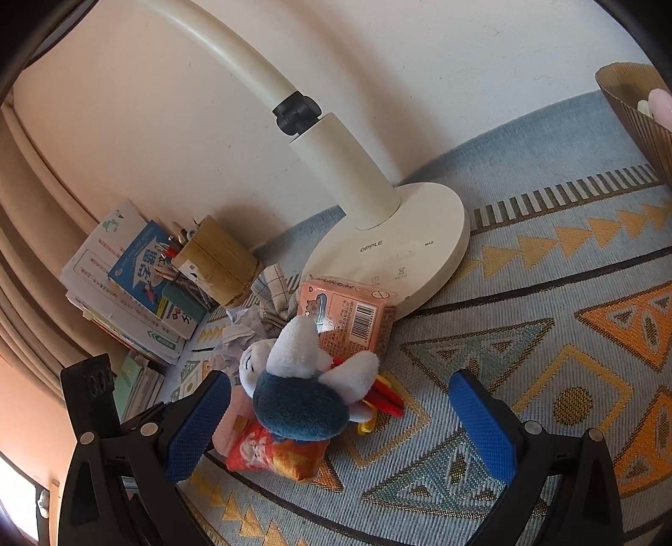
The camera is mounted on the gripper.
Give the depth of the spot at pixel <120, 216> relative to the camera.
Answer:
0.389 m.
Quick one: depth of the spot at pixel <165, 112>?
Answer:
0.248 m.
camera to the spot at pixel <533, 151> distance pls
Answer:
0.158 m.
what depth is the spot at pixel <312, 516> at
Answer:
0.091 m.
What's the range from the camera to the spot at pixel <369, 88>?
Answer:
0.198 m.
Tell me the distance between the camera and the spot at pixel <159, 289>.
Answer:
0.418 m.
